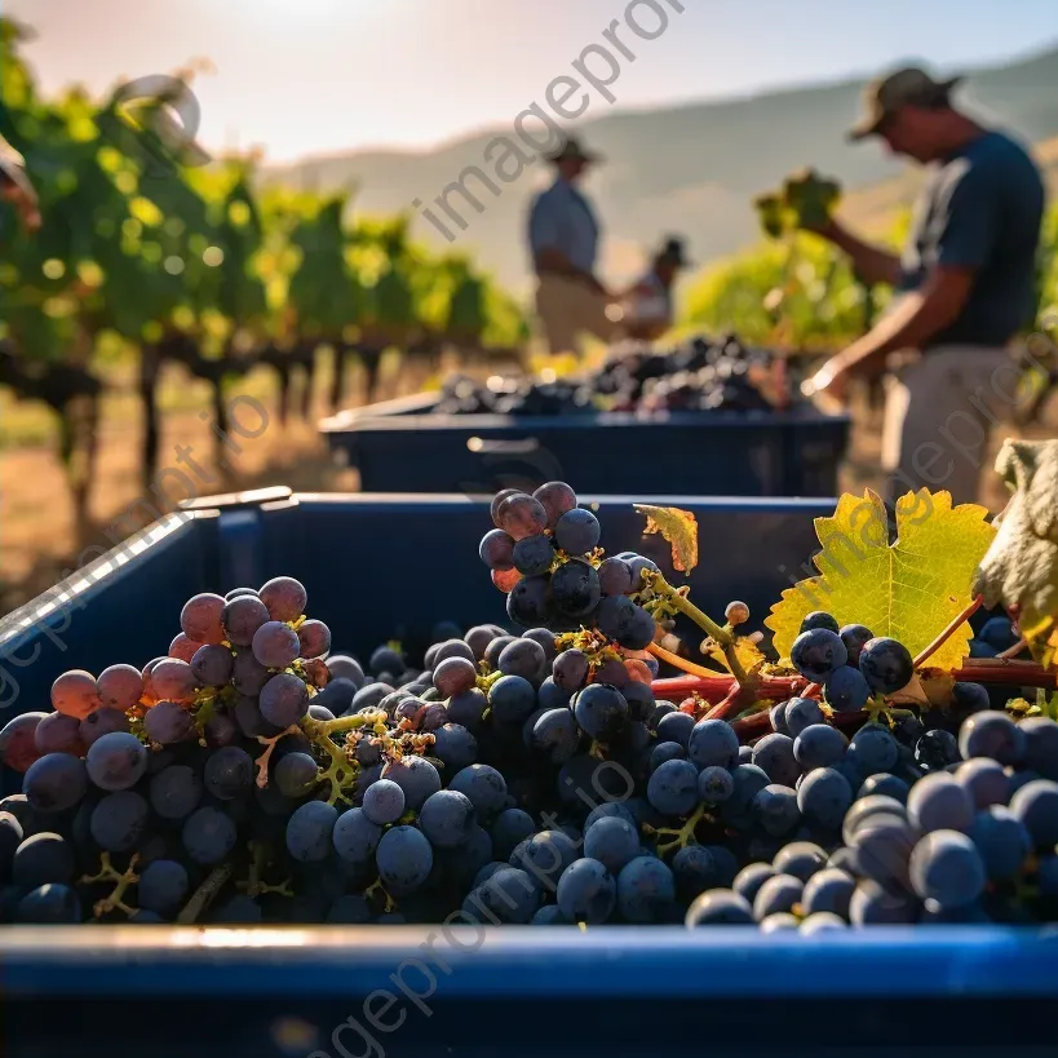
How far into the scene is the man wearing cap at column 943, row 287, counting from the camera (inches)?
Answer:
I'd estimate 137.4 inches.
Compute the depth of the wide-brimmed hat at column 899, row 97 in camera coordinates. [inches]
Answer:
That's 144.4 inches.
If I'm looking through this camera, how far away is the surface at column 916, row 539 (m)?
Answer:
Somewhere near 1.680 meters.
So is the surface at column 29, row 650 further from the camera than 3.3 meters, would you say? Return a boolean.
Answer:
false
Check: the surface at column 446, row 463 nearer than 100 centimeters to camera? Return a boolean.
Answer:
false
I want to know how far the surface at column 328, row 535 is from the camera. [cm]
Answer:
Maybe 207.7 centimeters.
